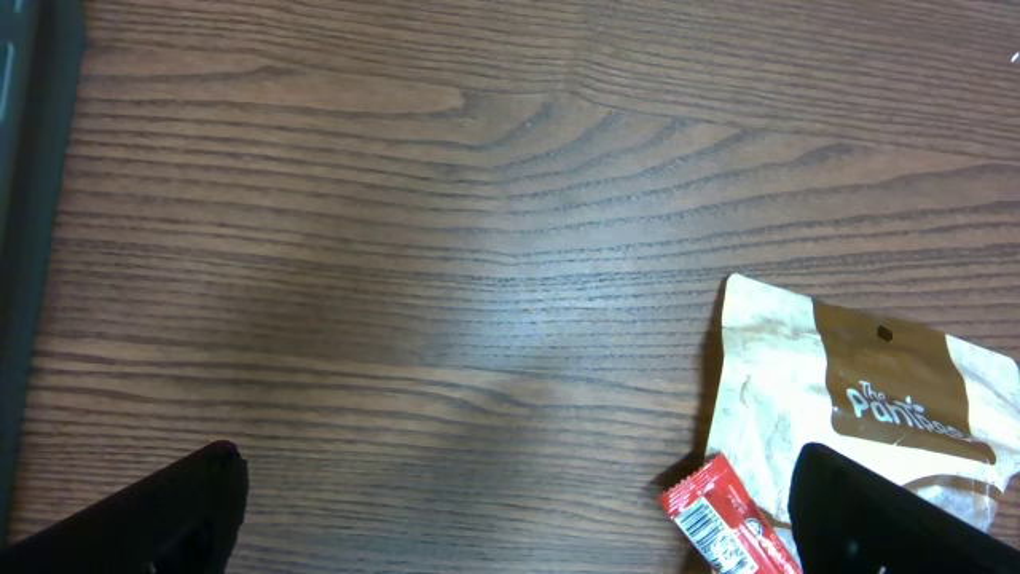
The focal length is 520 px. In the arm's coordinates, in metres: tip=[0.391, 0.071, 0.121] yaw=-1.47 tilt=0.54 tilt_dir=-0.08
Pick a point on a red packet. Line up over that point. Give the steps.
Red packet: pixel (710, 507)
Where the gripper would land: (478, 390)
Error right in the image ≈ 0.095 m
Error up in the image ≈ -0.047 m
Image right, in the arm's axes = (cos(yaw), sin(yaw)) = (cos(-1.47), sin(-1.47)) = (0.101, -0.995)
Image up, in the arm's axes = (-sin(yaw), cos(yaw)) = (0.995, 0.101)
Move = error right · image right + error up · image up = 0.095 · (0.101, -0.995) + (-0.047) · (0.995, 0.101) = (-0.037, -0.099) m
Target = tip + move = (0.391, 0.071) + (-0.037, -0.099) = (0.354, -0.028) m
Length of the move = √((-0.037)² + (-0.099)²) = 0.106 m
Lined up to begin with (within 0.02 m)? 0.106 ≥ 0.02, so no
